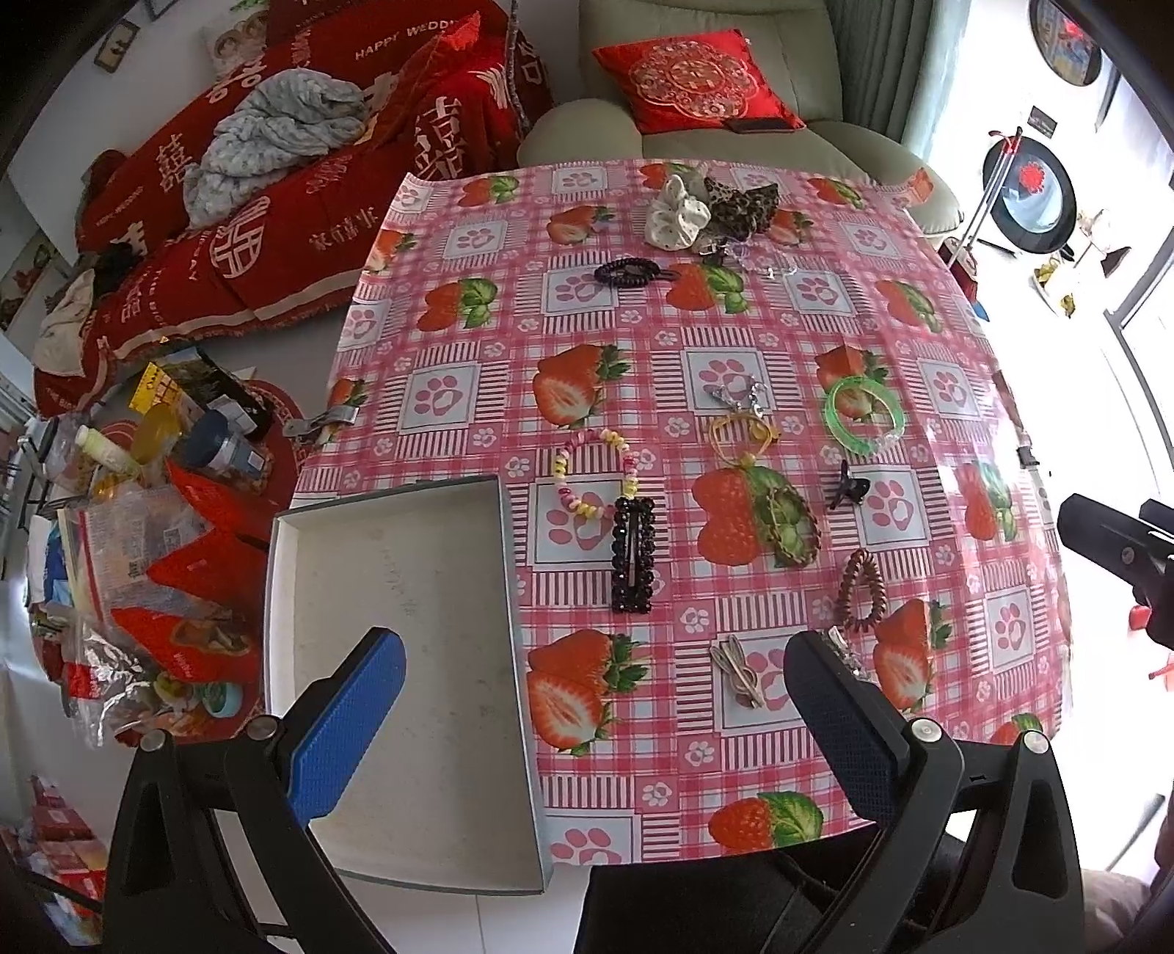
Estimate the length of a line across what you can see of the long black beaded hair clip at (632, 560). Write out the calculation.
Real size ≈ 7.9 cm
Edge pixels: (632, 613), (634, 498)
Size in the image = √((634 - 632)² + (613 - 498)²) = 115 px
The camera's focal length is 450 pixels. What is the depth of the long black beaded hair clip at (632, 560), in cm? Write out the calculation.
Distance = focal length · real size / size in the image = 450 · 7.9 / 115 = 30.9 cm
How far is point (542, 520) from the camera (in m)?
0.332
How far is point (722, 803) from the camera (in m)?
0.248
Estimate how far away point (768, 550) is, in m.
0.310
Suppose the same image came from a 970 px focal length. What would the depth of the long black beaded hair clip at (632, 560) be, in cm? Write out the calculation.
Distance = focal length · real size / size in the image = 970 · 7.9 / 115 = 66.6 cm
